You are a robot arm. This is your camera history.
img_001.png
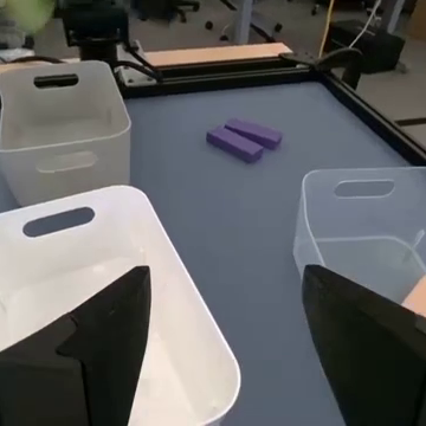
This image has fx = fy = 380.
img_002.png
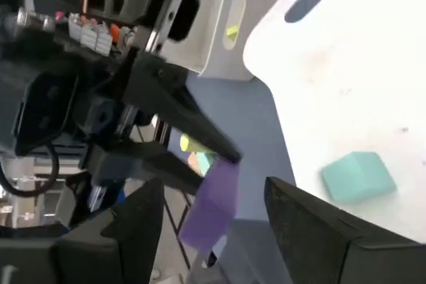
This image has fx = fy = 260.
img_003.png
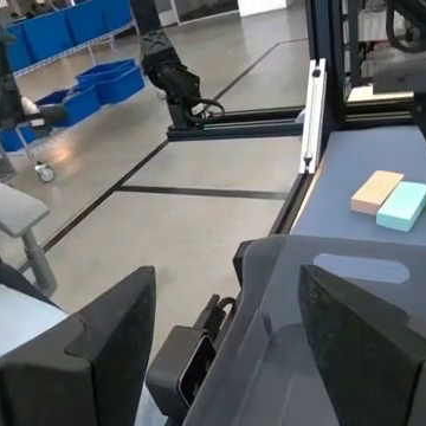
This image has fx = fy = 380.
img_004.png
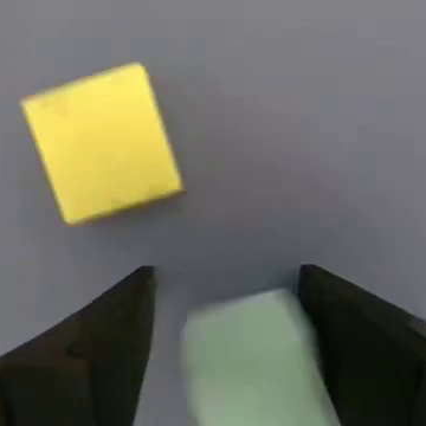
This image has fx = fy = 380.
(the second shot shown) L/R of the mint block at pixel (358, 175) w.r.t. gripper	Right
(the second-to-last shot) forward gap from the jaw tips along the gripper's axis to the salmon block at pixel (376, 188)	273 mm
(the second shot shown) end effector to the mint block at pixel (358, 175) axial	62 mm
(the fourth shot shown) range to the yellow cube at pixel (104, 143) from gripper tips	50 mm
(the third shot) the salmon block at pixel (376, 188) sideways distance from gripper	179 mm to the right
